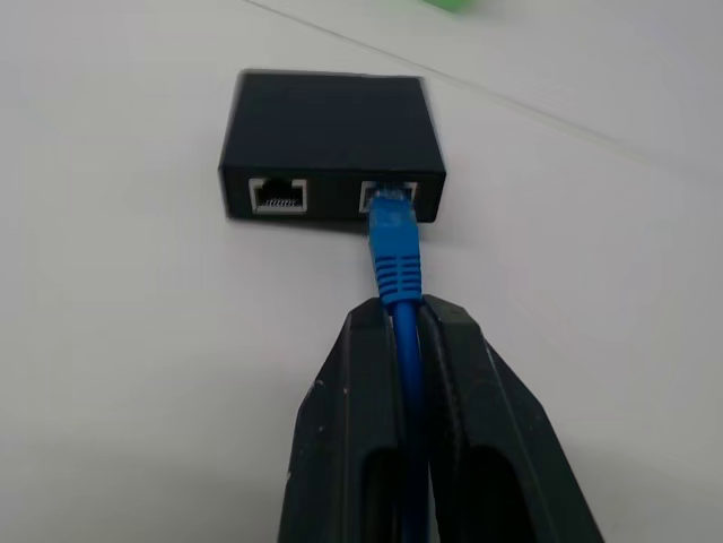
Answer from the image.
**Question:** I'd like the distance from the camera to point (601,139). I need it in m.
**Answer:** 0.17 meters

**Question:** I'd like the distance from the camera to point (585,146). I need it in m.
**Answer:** 0.17 meters

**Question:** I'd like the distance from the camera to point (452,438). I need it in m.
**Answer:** 0.06 meters

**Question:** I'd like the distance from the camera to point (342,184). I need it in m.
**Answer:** 0.11 meters

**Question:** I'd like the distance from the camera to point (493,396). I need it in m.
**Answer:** 0.06 meters

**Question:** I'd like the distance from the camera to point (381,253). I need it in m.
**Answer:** 0.10 meters

